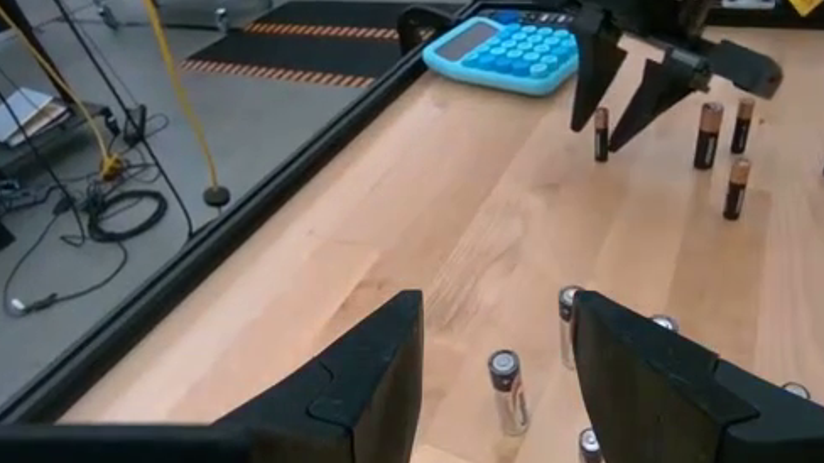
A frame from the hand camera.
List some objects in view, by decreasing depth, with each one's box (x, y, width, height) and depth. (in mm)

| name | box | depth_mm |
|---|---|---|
| black floor mat | [184, 2, 226, 84] | 3071 |
| blue calculator | [422, 15, 155, 81] | 531 |
| silver battery | [488, 350, 41, 86] | 242 |

